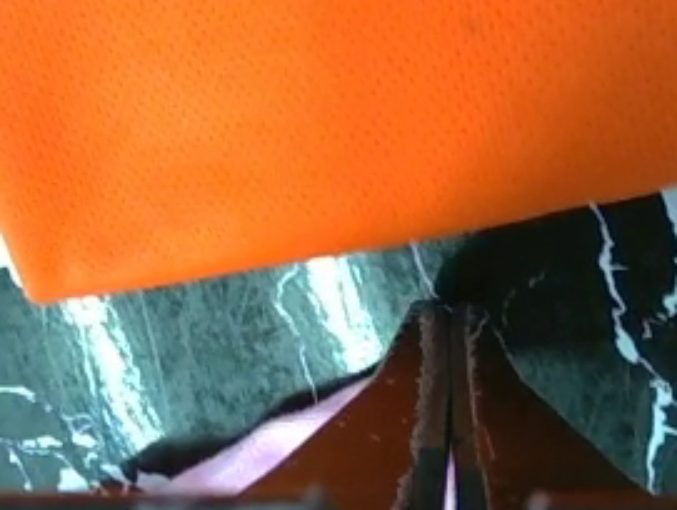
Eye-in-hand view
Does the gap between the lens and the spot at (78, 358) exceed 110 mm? Yes
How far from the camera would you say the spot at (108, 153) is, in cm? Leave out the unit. 14.3
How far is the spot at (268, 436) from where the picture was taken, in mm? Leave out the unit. 170
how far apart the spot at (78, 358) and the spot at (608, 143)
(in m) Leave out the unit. 0.107
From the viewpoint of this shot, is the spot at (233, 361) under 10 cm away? No
